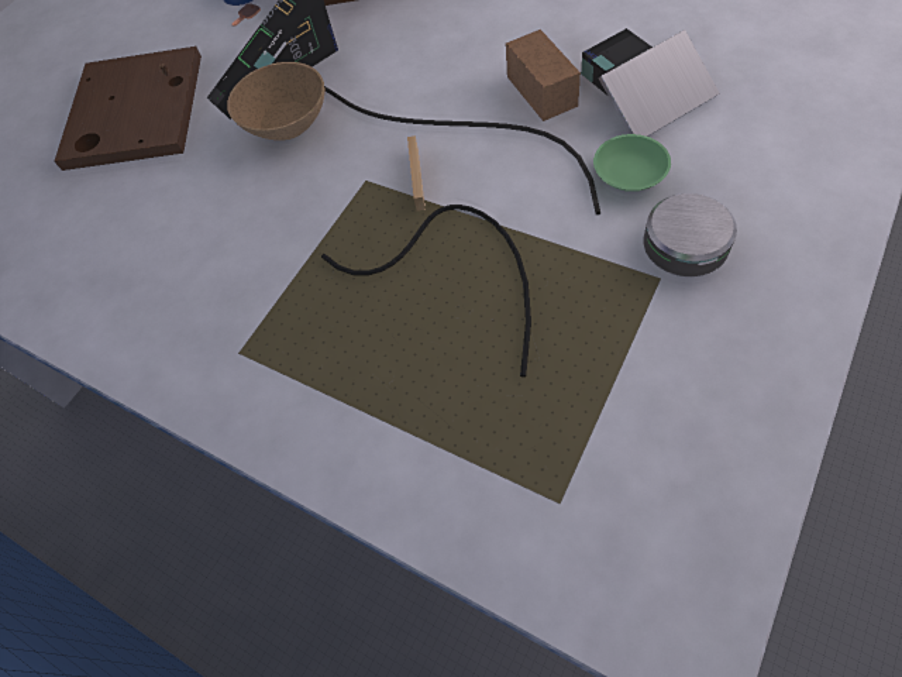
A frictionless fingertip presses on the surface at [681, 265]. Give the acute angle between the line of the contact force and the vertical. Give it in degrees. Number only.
89

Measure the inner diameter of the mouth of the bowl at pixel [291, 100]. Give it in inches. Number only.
4.5

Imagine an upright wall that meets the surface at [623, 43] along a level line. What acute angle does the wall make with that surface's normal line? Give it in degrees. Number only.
0

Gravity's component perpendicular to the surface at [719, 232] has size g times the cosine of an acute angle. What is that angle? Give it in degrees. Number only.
0

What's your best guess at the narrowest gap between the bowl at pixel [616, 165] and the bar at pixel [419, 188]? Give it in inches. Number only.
7.5

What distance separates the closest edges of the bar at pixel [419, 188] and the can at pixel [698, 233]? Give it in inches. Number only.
9.4

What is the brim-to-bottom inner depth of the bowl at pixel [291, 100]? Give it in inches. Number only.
1.5

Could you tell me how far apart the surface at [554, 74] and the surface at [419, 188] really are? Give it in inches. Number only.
8.2

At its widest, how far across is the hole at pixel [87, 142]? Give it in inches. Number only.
1.3

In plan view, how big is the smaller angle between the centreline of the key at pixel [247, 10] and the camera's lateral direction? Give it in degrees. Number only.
55

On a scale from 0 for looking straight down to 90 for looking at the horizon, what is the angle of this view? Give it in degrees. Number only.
31

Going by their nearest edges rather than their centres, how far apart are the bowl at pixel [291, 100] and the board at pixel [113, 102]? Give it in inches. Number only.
3.1

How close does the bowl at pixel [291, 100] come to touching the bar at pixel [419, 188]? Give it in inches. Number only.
4.5

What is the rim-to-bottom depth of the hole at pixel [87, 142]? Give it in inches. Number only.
0.6

